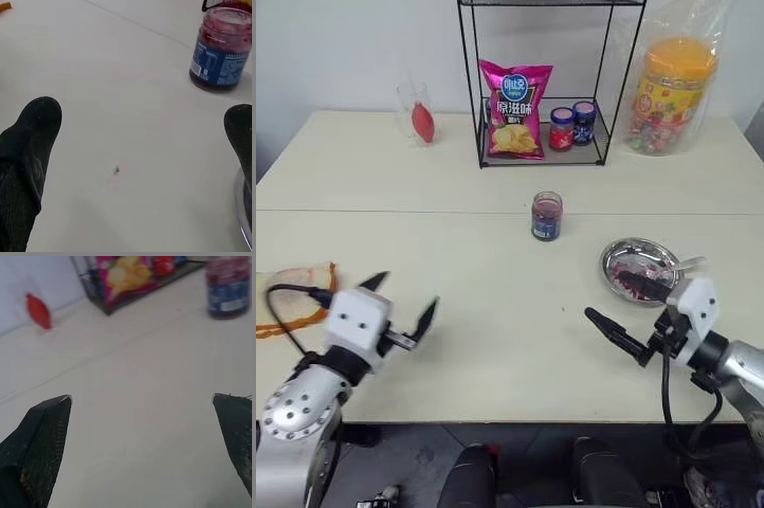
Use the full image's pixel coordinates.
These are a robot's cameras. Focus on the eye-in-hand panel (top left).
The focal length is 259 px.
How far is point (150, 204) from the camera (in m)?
0.18
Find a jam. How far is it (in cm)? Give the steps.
Pixel: (223, 46)
Opposite edges: (213, 89), (233, 8)
Size in the image = sqrt((233 - 213)^2 + (89 - 8)^2) = 83 px
Physical size: about 8.9 cm
Depth = focal length * physical size / size in the image = 259 * 8.9 / 83 = 27.8 cm
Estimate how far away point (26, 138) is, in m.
0.07
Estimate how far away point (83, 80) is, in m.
0.30
